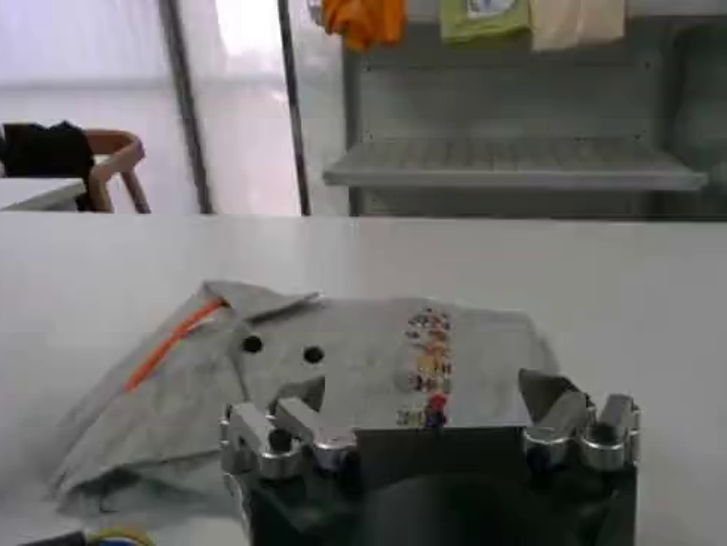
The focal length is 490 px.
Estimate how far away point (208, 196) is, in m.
1.977
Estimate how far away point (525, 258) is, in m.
0.541
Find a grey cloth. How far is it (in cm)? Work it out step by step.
Pixel: (410, 349)
Endpoints: (60, 425), (524, 316)
Size in the image = √((524 − 60)² + (425 − 316)²) = 477 px
Real size ≈ 33.5 cm
Distance = focal length × real size / size in the image = 490 × 33.5 / 477 = 34.4 cm
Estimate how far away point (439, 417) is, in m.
0.309
